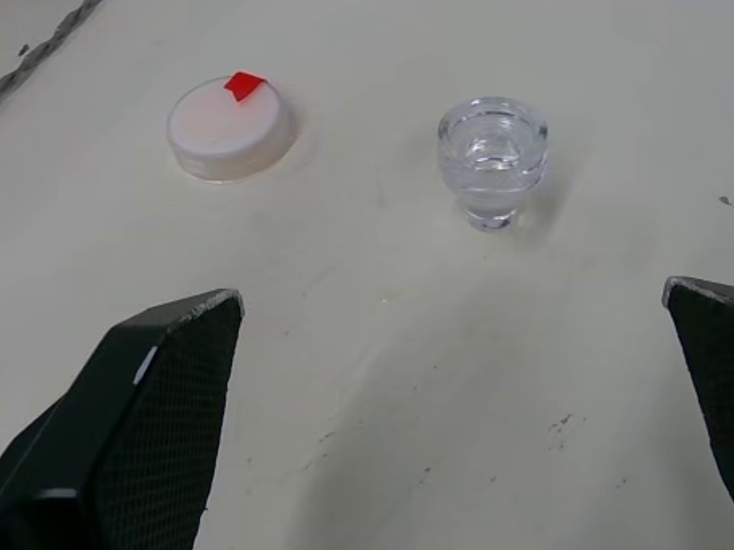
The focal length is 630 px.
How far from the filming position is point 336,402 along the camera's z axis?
6.04 inches

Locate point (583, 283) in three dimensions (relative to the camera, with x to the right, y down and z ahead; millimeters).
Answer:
(56, 2, 161)

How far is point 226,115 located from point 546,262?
108 millimetres

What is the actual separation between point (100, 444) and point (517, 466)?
10.0 centimetres

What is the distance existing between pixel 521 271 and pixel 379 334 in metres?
0.04

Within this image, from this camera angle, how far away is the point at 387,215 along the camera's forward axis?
0.19 meters

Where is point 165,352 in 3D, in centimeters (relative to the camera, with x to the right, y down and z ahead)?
(-2.3, 0.9, 7.3)

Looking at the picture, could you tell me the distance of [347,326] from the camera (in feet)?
0.55

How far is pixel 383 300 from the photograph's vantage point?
0.17 meters

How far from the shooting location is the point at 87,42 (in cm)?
26.3

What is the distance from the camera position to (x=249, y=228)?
19.2cm

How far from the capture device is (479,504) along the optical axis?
134 mm

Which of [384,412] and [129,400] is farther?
[384,412]

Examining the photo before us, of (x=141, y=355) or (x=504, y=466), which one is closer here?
(x=141, y=355)

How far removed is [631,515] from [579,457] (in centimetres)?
1.5

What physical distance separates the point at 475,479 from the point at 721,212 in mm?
103

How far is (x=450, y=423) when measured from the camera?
0.15 metres

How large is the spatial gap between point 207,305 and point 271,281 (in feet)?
0.29

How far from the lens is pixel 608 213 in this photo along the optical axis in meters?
0.17

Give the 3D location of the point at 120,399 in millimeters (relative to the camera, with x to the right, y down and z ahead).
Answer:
(-25, 13, 65)

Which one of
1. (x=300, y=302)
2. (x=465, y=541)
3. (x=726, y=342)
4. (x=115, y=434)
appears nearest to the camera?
(x=115, y=434)

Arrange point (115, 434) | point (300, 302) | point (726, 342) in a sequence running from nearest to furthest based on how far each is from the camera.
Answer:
1. point (115, 434)
2. point (726, 342)
3. point (300, 302)
